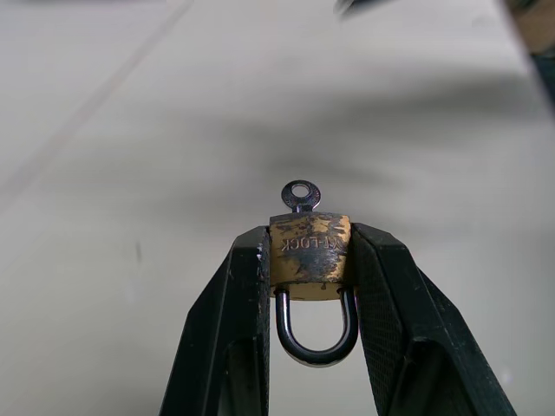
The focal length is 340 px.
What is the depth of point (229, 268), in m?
0.071
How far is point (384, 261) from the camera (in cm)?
7.1
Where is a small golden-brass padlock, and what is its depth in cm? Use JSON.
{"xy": [309, 247], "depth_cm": 8.8}
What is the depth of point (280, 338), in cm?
8.6
